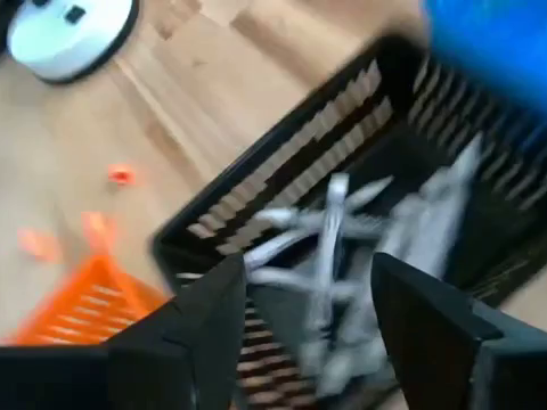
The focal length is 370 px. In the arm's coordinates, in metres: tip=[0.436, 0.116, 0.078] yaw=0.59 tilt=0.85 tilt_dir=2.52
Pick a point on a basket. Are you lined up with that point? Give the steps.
Basket: pixel (388, 123)
Spot straight below the gripper: (360, 302)
Gap right in the picture ~ 0.023 m
Gap up in the picture ~ 0.093 m
Picture right, in the arm's axes = (cos(yaw), sin(yaw)) = (cos(0.59), sin(0.59)) = (0.831, 0.556)
Picture up, in the arm's axes = (-sin(yaw), cos(yaw)) = (-0.556, 0.831)
Move = gap right * picture right + gap up * picture up = 0.023 * (0.831, 0.556) + 0.093 * (-0.556, 0.831) = (-0.033, 0.090) m
New position = tip + move = (0.436, 0.116) + (-0.033, 0.090) = (0.403, 0.206) m
Length of the move = sqrt((-0.033)**2 + 0.090**2) = 0.096 m
Lined up (within 0.02 m)? 0.096 >= 0.02, so no
